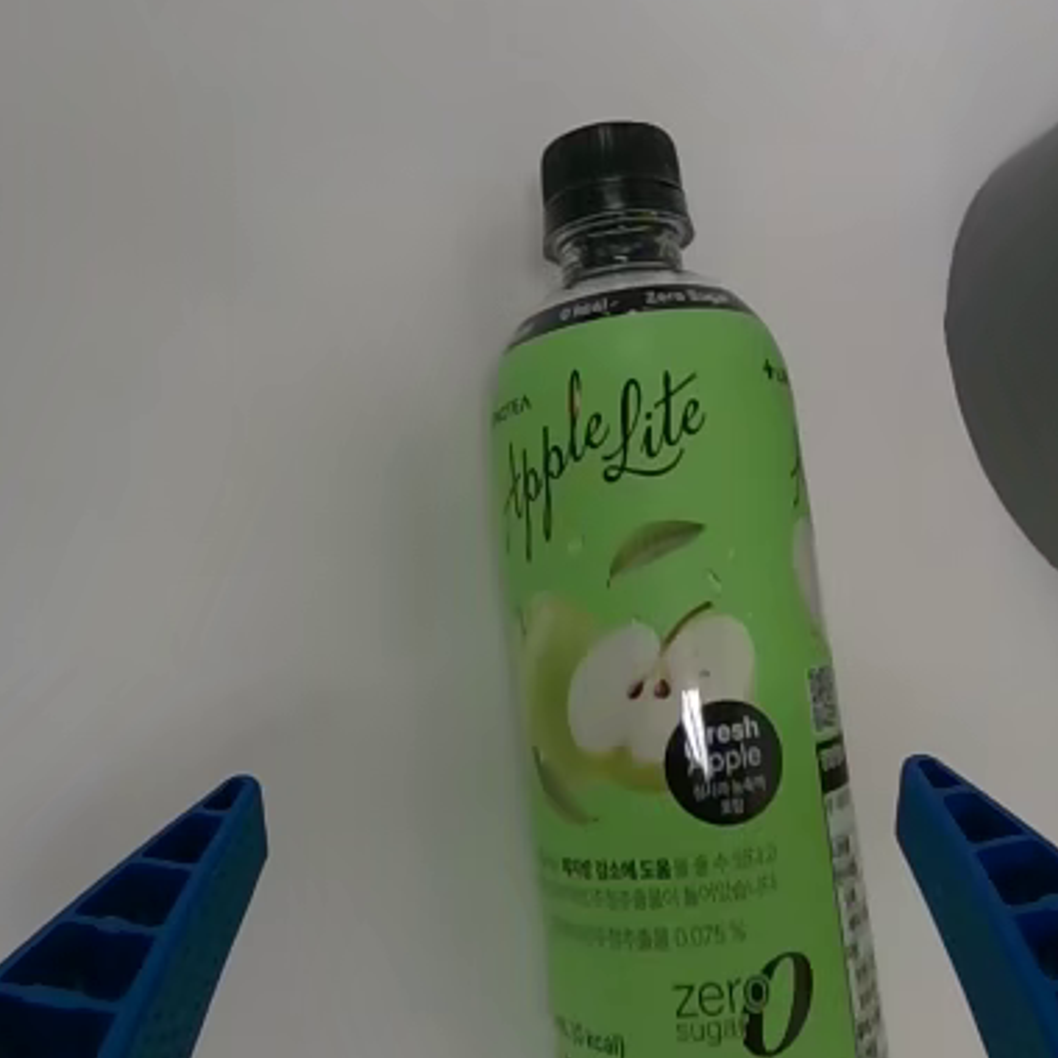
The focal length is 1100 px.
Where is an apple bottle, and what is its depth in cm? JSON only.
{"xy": [714, 1000], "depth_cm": 18.4}
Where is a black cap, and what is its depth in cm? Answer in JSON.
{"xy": [608, 165], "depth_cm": 22.2}
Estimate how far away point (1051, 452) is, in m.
0.29
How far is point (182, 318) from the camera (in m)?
0.23
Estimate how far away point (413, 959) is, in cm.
22.2
